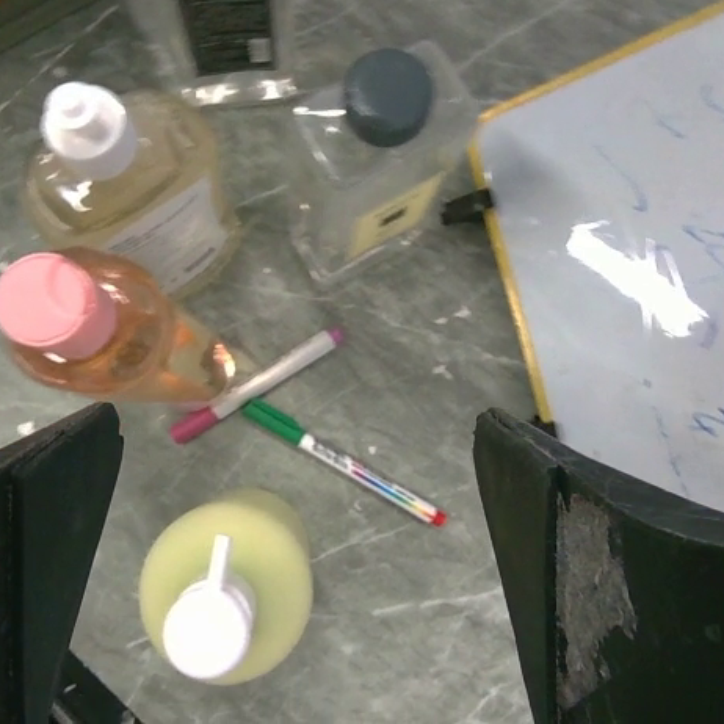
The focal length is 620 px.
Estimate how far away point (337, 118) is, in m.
0.248
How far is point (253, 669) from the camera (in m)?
0.258
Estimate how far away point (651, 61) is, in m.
0.339
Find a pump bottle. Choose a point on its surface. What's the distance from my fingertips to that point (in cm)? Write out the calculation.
Where the fingertips would meet: at (307, 413), depth ≈ 14.9 cm
Pump bottle: at (228, 591), depth ≈ 21.9 cm
Ahead = object depth - fingertip depth = 21.9 - 14.9 = 7.0 cm
Right of the fingertips ≈ -3.0 cm
Down from the fingertips ≈ 7.2 cm
Straight-line distance = √(ahead² + right² + down²) = √(7.0² + (-3.0)² + 7.2²) = 10.5 cm
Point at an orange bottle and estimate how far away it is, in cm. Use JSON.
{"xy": [74, 325], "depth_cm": 19.3}
